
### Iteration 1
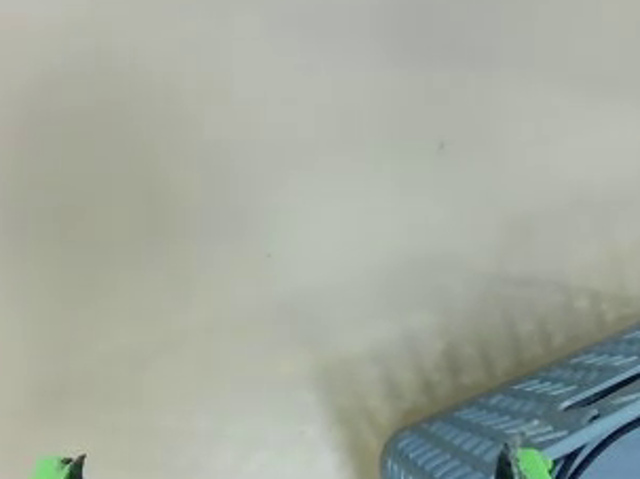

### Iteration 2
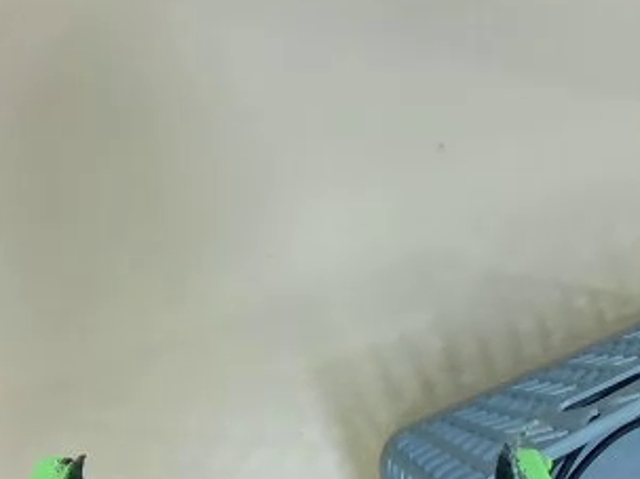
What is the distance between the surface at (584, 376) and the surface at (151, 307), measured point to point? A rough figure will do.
192 millimeters
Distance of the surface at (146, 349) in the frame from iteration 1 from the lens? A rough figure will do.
330 millimeters
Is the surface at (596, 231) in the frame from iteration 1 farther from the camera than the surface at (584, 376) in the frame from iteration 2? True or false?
true
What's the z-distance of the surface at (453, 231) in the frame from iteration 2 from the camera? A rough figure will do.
361 millimeters
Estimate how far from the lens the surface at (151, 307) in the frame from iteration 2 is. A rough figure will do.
331 millimeters
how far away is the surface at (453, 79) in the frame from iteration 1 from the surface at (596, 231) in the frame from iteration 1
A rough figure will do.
108 millimeters
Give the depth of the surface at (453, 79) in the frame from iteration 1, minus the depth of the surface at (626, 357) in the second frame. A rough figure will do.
48 millimeters
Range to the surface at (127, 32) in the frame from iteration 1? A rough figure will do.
335 millimeters
